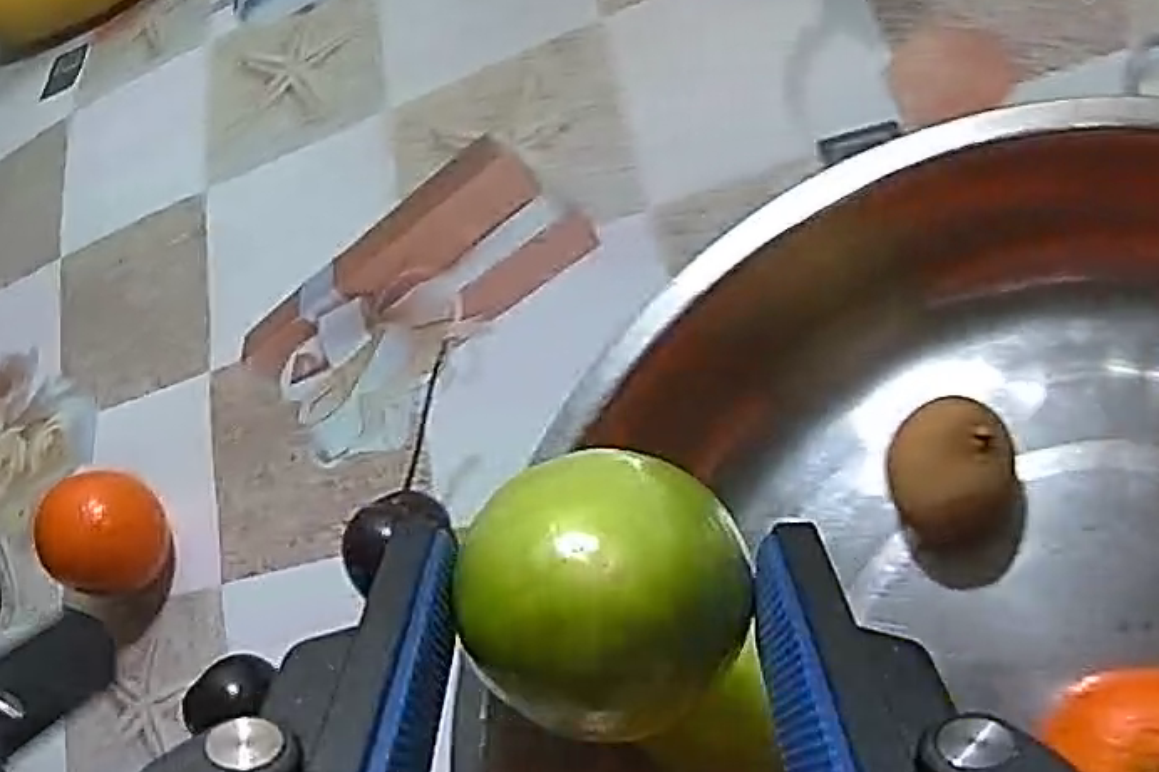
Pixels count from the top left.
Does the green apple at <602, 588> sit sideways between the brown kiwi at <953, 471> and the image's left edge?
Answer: Yes
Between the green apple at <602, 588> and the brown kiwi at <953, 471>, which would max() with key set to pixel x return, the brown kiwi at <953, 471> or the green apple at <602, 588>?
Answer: The brown kiwi
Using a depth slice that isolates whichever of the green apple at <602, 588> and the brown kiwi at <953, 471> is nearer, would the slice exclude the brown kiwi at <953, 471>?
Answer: Yes
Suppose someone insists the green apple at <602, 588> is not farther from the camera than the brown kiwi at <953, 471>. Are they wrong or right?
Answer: Right
